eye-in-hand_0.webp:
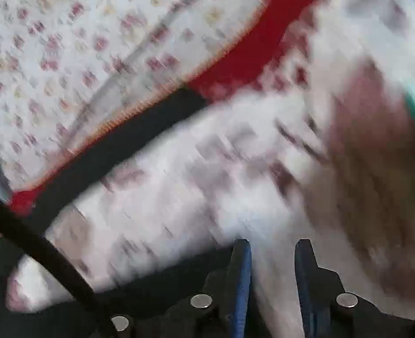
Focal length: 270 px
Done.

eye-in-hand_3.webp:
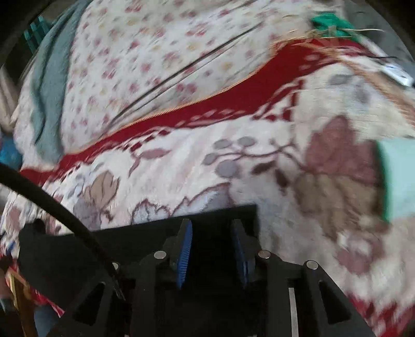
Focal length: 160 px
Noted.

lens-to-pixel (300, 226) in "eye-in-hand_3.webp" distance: 12.7cm
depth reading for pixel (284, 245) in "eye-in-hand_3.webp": 12.0cm
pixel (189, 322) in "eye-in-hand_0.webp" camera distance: 7.0cm
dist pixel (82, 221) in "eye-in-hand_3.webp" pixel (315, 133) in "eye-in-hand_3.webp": 34.3cm
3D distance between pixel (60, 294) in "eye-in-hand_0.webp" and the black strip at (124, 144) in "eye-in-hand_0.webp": 21.3cm
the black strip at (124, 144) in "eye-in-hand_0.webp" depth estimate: 37.1cm
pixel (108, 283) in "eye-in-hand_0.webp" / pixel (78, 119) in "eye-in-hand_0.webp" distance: 33.2cm
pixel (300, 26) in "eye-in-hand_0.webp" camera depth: 25.4cm
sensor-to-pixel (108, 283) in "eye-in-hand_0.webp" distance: 22.7cm
